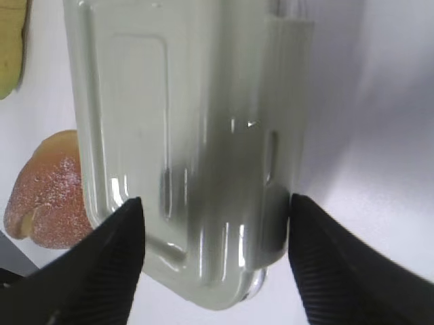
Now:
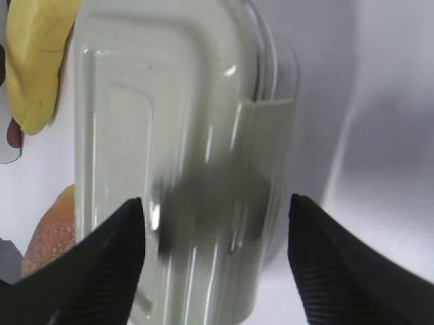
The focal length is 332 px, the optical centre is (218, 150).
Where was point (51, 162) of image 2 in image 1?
[22, 128]
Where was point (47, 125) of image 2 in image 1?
[14, 90]
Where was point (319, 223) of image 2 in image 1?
on the gripper
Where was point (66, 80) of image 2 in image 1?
[30, 40]
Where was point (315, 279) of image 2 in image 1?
on the gripper
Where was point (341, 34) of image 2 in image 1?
out of view
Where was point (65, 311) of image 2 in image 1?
on the gripper
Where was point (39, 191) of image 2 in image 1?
[12, 160]
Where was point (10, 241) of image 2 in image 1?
out of view
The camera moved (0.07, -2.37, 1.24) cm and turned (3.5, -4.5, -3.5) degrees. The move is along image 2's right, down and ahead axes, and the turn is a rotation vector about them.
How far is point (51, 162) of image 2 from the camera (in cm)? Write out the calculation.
Match in image 1: (22, 128)
Lens distortion: small
Corrected for the turn = (22, 128) rotated by (-3.5, 4.5, 3.5) degrees = (57, 138)
Shift in y = 138 - 162 = -24 px
Pixels from centre = 138 - 150 = -12 px
Depth = (focal length * move down - pixels from centre * move ahead) / shift = (332 * (-2.37) - (-12) * 1.24) / (-24) = (-786.84 - (-14.88)) / (-24) = -771.96 / (-24) = 32.2 cm
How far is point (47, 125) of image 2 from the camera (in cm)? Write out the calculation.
Match in image 1: (14, 90)
Lens distortion: small
Corrected for the turn = (14, 90) rotated by (-3.5, 4.5, 3.5) degrees = (53, 102)
Shift in y = 102 - 125 = -23 px
Pixels from centre = 102 - 150 = -48 px
Depth = (focal length * move down - pixels from centre * move ahead) / shift = (332 * (-2.37) - (-48) * 1.24) / (-23) = (-786.84 - (-59.52)) / (-23) = -727.32 / (-23) = 31.6 cm
